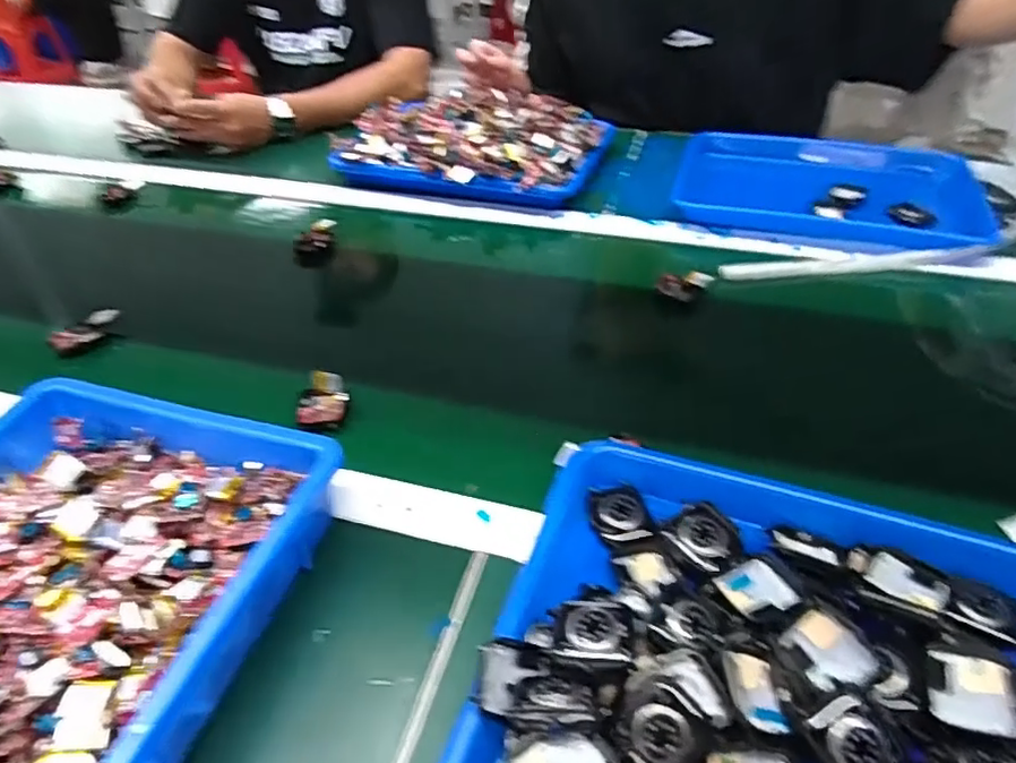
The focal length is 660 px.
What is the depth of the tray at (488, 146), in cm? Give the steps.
Opposite edges: (334, 139), (593, 171)
True size ≈ 33.7 cm
Size in pixels = sqrt((593 - 334)^2 + (171 - 139)^2) = 261 px
Distance from the camera = focal length * true size / size in pixels = 660 * 33.7 / 261 = 85.2 cm
